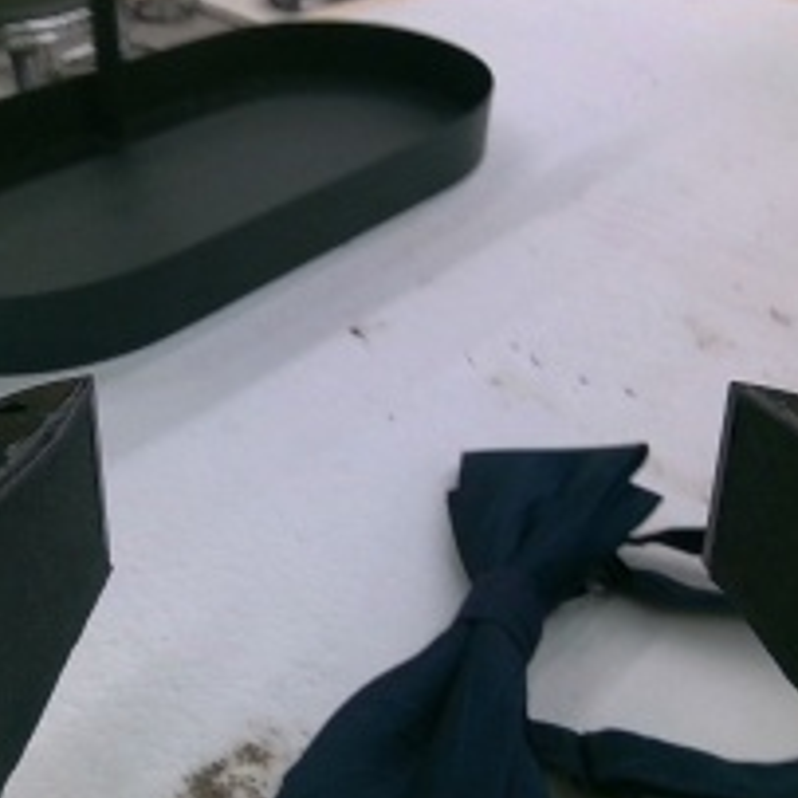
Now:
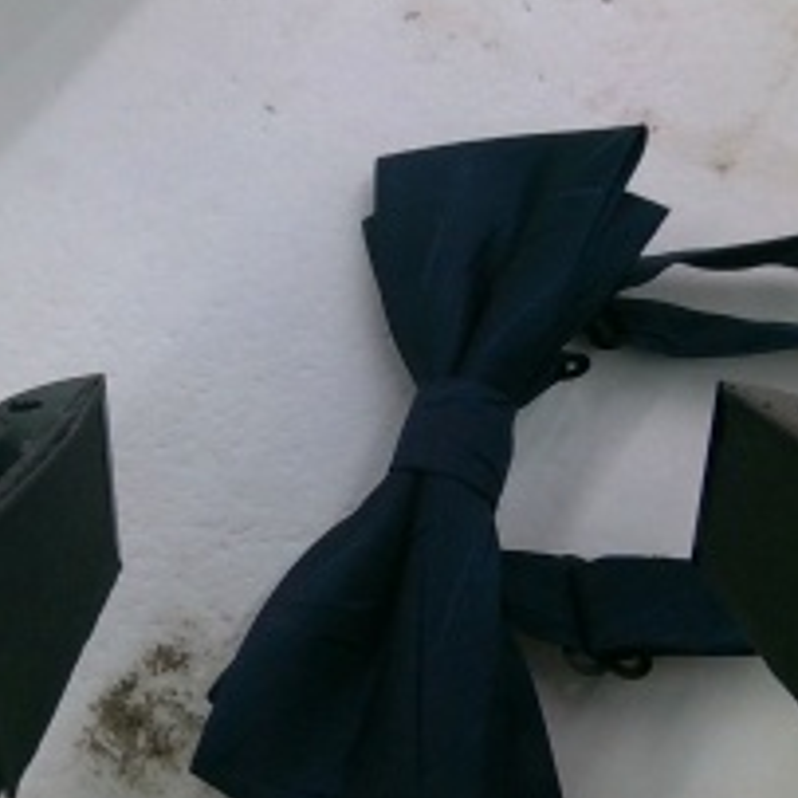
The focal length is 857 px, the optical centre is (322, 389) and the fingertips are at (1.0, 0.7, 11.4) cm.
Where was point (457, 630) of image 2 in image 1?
[491, 725]
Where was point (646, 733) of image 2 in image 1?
out of view
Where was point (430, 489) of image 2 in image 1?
[480, 632]
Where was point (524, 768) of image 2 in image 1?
out of view
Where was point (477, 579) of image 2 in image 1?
[508, 696]
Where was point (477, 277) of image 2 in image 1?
[527, 516]
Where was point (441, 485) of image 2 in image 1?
[489, 629]
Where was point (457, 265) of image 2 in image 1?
[514, 508]
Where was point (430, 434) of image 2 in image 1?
[484, 599]
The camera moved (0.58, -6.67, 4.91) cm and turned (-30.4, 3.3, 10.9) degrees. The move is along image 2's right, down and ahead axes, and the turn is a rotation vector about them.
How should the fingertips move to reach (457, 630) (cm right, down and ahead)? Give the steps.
Match in image 1: (491, 725)
Lens distortion: small
Without the rotation = (491, 725) rotated by (30.4, -3.3, -10.9) degrees = (447, 224)
Parallax in y = 224 - 630 = -406 px
Pixels from centre = 224 - 389 = -165 px
Depth = (focal length · move down - pixels from centre · move ahead) / parallax = (857 · (-6.67) - (-165) · 4.91) / (-406) = (-5716.19 - (-810.15)) / (-406) = -4906.04 / (-406) = 12.1 cm
Right of the camera = (x - centre x) · depth / focal length = (457 - 322) · 12.1 / 857 = 1.9 cm
Down from the camera = (y - centre y) · depth / focal length = (630 - 389) · 12.1 / 857 = 3.4 cm
Offset = (right, down, depth) - fingertips = (1.9, 3.4, 12.1) - (1.0, 0.7, 11.4) = (0.9, 2.7, 0.7) cm
Between the fingers? no
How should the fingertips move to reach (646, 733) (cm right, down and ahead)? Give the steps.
Match in image 1: out of view, so can't triangulate
Estimated depth ≈ 13.4 cm
Right of the camera = (x - centre x) · depth / focal length = (646 - 322) · 13.4 / 857 = 5.1 cm
Down from the camera = (y - centre y) · depth / focal length = (733 - 389) · 13.4 / 857 = 5.4 cm
Offset = (right, down, depth) - fingertips = (5.1, 5.4, 13.4) - (1.0, 0.7, 11.4) = (4.1, 4.7, 2.0) cm
Between the fingers? no
